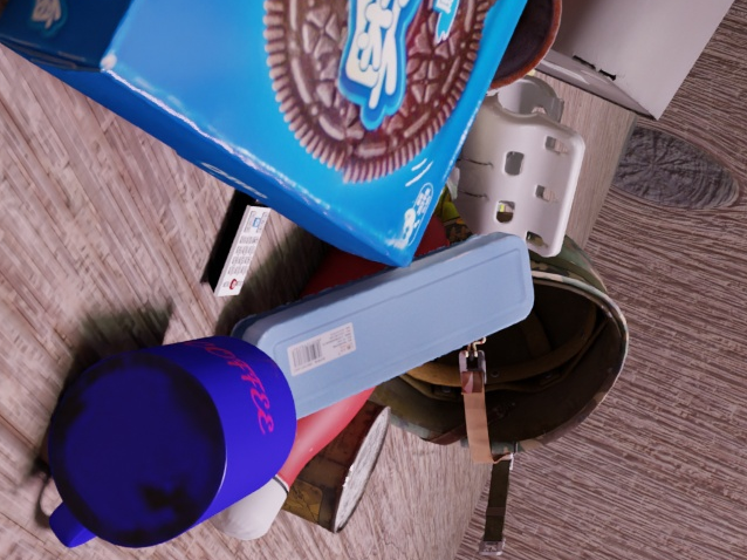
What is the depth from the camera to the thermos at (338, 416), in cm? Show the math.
Opposite edges: (437, 219), (220, 530)
Real size parallel to the image plane ~ 24.2 cm
Size in pixels = sqrt((437 - 220)**2 + (530 - 219)**2) = 379 px
Focal length ~ 1070 px
Distance = focal length * real size / size in pixels = 1070 * 24.2 / 379 = 68.3 cm
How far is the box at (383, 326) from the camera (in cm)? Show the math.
Opposite edges: (240, 339), (520, 238)
Real size parallel to the image plane ~ 18.5 cm
Size in pixels = sqrt((520 - 240)**2 + (339 - 238)**2) = 298 px
Distance = focal length * real size / size in pixels = 1070 * 18.5 / 298 = 66.4 cm
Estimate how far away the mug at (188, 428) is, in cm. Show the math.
Opposite edges: (47, 437), (294, 437)
Real size parallel to the image plane ~ 11.1 cm
Size in pixels = 294 - 47 = 247 px
Distance = focal length * real size / size in pixels = 1070 * 11.1 / 247 = 48.1 cm
